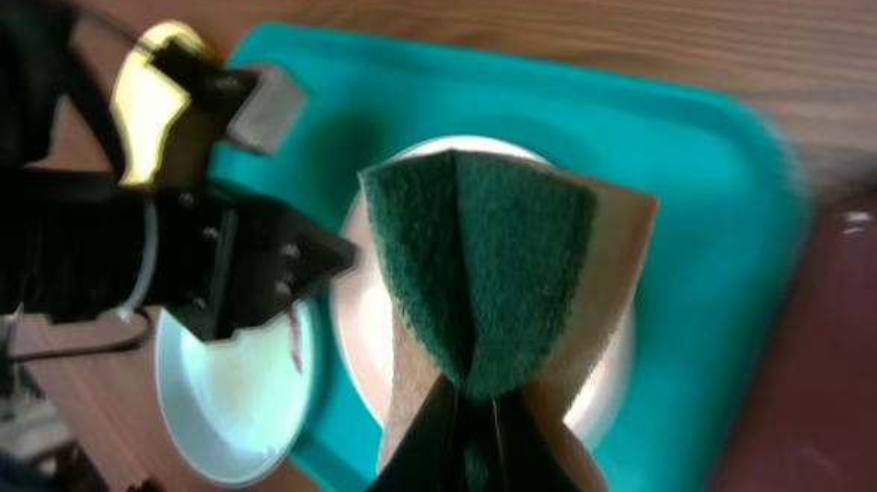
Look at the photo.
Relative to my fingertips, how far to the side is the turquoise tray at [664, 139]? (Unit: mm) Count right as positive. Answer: 91
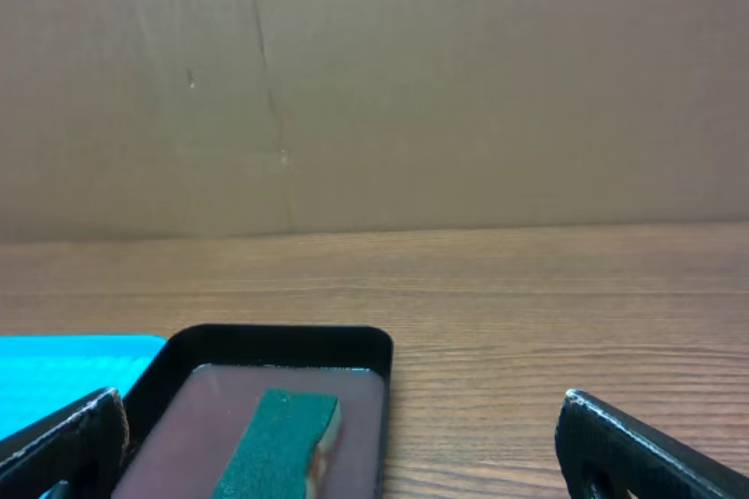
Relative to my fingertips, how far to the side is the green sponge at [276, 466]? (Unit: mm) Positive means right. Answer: -37
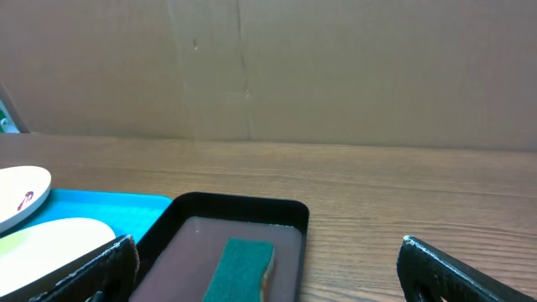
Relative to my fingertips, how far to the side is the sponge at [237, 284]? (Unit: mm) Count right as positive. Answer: -27
